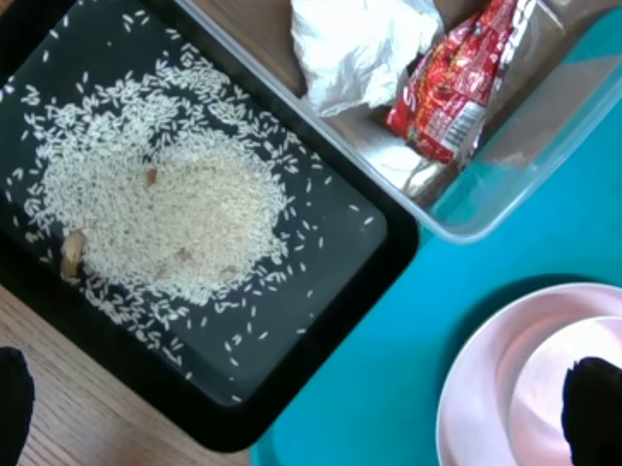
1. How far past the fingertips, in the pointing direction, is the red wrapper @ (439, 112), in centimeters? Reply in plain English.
The forward offset of the red wrapper @ (439, 112) from the gripper's fingertips along the tool axis is 25.2 centimeters.
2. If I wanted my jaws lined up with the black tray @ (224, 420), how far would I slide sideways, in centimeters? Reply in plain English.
The left-right offset of the black tray @ (224, 420) with respect to the end effector is 4.9 centimeters to the left.
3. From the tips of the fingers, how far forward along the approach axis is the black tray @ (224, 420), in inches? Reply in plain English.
In the gripper's forward direction, the gap from the tips to the black tray @ (224, 420) measures 7.2 inches.
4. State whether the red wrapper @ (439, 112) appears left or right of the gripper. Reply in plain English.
The red wrapper @ (439, 112) is positioned to the gripper's right.
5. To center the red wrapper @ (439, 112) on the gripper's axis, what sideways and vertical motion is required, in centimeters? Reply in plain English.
To line the gripper up with the red wrapper @ (439, 112) in its own frame, it should move 8.3 centimeters to the right and 3.9 centimeters down.
